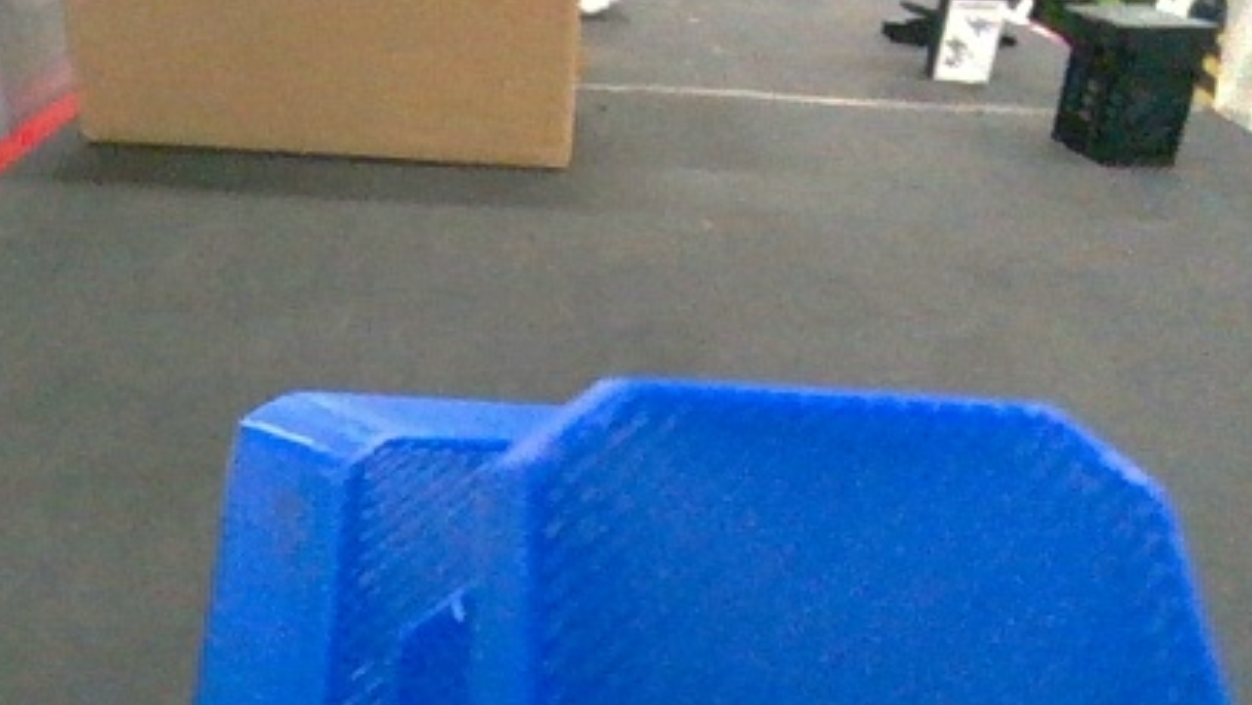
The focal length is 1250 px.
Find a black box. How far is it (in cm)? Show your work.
Pixel: (1139, 57)
Edge pixels: (1065, 80), (1191, 92)
Span in the image = √((1191 - 1065)² + (92 - 80)²) = 127 px
Actual span ≈ 12.4 cm
Depth = focal length · actual span / span in the image = 1250 · 12.4 / 127 = 122.0 cm
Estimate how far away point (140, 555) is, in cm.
59.2
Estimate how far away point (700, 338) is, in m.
0.840
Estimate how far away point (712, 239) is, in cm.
101.9
